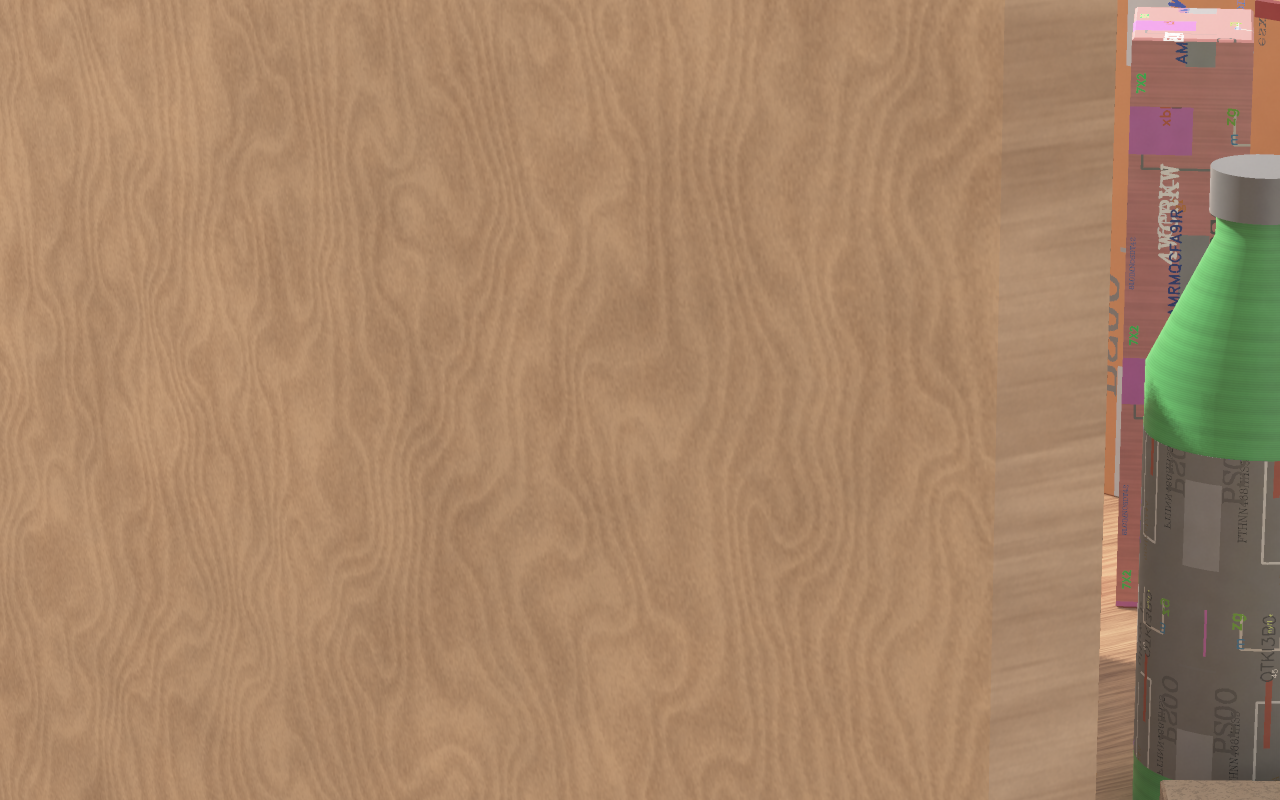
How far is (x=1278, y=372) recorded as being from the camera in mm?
1201

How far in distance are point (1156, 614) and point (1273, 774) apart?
0.055 metres

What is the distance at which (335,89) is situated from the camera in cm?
81.3

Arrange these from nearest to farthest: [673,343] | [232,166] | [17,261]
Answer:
[673,343] → [232,166] → [17,261]

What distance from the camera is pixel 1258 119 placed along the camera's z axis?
146.9 centimetres

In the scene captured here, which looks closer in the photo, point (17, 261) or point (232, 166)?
point (232, 166)

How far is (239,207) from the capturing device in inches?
33.77

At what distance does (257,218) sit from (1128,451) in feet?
2.012

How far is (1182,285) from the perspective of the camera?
1399mm

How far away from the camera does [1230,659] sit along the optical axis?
122.3 cm

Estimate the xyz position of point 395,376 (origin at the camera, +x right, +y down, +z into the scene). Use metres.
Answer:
(-0.045, -0.004, 0.809)

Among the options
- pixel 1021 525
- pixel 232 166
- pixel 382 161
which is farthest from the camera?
pixel 232 166

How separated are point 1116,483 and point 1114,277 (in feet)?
0.245

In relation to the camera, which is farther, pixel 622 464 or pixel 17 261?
pixel 17 261

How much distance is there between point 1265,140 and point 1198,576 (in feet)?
0.946

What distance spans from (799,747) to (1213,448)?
0.524m

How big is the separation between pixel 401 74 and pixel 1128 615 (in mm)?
679

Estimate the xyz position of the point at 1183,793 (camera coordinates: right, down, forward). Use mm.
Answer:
(150, 109, 1208)

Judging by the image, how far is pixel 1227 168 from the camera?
121.2 centimetres

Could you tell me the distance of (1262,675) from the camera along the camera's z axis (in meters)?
1.223

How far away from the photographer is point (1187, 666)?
1229 mm

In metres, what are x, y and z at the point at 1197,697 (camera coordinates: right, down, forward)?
(0.157, 0.084, 1.230)

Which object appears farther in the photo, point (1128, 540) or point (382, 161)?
point (1128, 540)
